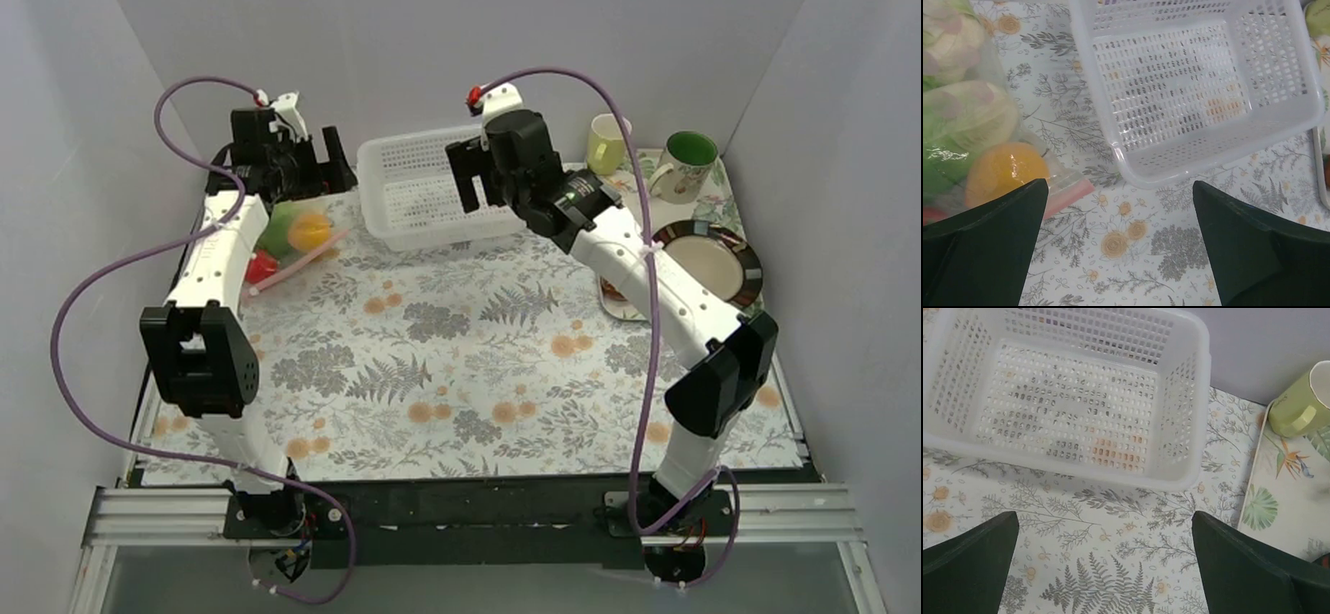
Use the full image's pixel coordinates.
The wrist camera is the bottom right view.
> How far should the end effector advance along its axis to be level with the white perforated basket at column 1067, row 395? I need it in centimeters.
33.8 centimeters
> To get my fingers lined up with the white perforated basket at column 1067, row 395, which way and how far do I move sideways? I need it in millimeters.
62 millimeters left
